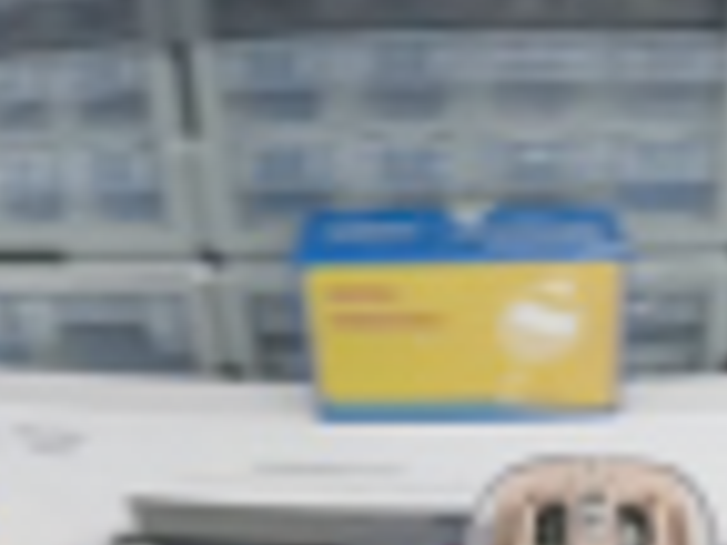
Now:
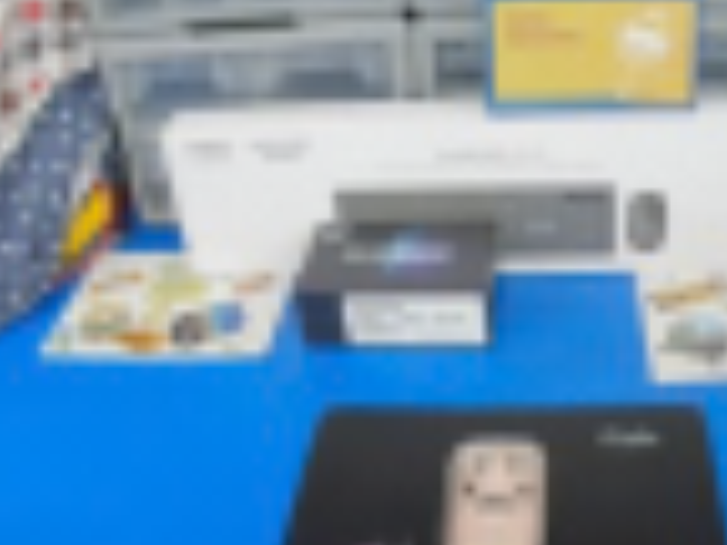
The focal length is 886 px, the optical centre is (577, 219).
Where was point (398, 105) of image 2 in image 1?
[204, 387]
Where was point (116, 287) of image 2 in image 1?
out of view
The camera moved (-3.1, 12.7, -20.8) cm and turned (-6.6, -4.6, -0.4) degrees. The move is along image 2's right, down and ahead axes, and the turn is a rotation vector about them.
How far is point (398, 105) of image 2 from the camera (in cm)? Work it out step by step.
Same point in image 1: (204, 387)
Lens distortion: too large to triangulate
Depth by eye ≈ 67.7 cm
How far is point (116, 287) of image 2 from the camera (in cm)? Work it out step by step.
Same point in image 1: out of view, so can't triangulate
Depth by eye ≈ 71.1 cm
